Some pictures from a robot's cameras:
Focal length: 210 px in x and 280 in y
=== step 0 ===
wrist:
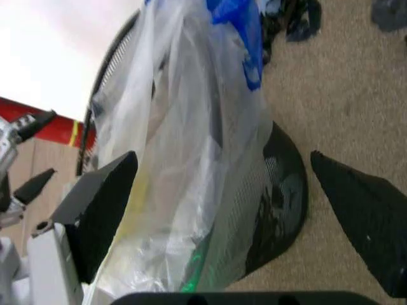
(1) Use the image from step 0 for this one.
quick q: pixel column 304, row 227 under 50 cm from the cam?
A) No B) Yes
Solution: B
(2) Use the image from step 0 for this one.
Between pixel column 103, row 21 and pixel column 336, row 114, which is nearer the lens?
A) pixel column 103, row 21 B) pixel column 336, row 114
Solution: B
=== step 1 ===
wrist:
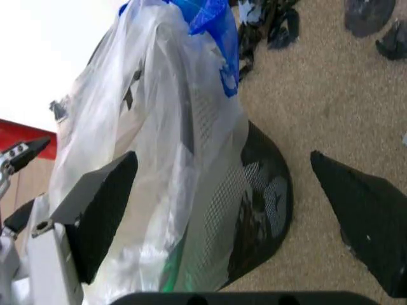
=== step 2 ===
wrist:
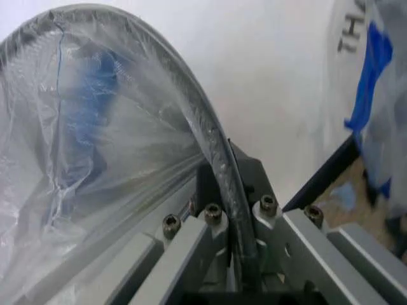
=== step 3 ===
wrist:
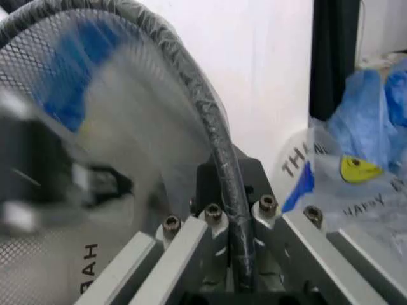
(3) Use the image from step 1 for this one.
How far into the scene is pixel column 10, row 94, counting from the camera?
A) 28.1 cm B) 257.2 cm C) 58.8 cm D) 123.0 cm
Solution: C
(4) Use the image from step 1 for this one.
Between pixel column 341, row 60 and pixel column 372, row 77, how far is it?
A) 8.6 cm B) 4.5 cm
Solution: B
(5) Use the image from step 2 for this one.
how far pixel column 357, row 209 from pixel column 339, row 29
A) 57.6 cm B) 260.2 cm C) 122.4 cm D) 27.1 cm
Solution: D
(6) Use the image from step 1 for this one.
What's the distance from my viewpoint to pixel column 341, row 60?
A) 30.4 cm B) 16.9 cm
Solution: A
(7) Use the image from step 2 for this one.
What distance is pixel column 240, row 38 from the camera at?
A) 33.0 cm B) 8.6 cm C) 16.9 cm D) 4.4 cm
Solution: A
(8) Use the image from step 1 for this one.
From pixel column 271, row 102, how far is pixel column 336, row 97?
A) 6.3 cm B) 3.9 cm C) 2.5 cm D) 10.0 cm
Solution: D
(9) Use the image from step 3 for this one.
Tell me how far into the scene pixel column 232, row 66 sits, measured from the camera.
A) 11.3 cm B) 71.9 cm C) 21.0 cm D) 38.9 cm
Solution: D
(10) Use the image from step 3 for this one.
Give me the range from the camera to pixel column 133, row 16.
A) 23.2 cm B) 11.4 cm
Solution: B
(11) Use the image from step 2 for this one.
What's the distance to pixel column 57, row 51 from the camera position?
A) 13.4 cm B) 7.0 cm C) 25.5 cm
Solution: A
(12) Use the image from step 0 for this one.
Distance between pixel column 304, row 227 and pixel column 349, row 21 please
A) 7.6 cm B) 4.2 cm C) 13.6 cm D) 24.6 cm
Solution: D
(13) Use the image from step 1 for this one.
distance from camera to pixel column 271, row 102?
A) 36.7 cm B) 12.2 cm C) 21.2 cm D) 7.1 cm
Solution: A
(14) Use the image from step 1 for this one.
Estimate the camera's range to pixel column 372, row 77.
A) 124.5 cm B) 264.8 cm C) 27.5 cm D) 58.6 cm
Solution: C
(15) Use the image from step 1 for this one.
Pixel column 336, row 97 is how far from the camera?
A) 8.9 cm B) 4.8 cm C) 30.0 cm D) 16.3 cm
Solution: C
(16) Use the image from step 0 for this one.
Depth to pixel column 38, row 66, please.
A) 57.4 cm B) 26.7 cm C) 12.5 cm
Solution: A
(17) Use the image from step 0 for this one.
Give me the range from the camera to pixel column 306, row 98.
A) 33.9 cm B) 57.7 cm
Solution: A
